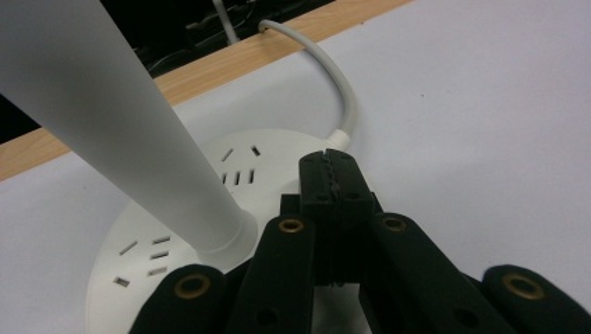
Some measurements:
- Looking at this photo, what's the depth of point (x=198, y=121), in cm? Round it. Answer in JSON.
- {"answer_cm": 21}
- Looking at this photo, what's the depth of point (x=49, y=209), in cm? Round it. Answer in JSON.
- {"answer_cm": 19}
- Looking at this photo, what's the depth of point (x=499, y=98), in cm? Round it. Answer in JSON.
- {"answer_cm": 16}
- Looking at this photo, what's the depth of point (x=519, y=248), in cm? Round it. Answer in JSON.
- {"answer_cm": 12}
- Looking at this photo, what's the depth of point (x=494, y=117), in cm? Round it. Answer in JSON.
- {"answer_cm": 16}
